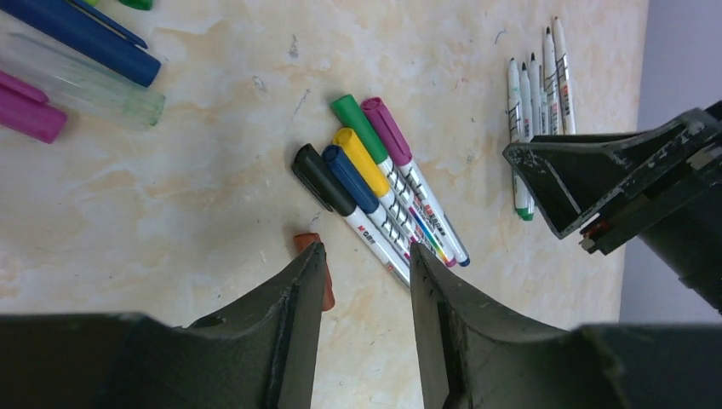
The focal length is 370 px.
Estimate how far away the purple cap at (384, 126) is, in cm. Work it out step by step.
Real size: about 4.2 cm
Endpoints: (368, 99), (407, 163)
Apparent size = sqrt((407 - 368)^2 + (163 - 99)^2) = 75 px
Depth = focal length * real size / apparent size = 370 * 4.2 / 75 = 20.7 cm
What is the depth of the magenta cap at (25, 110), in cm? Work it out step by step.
Real size: about 1.3 cm
Endpoints: (16, 130), (37, 88)
Apparent size = sqrt((37 - 16)^2 + (130 - 88)^2) = 47 px
Depth = focal length * real size / apparent size = 370 * 1.3 / 47 = 10.2 cm
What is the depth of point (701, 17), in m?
0.548
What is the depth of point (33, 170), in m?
0.114
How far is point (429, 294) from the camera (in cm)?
9.7
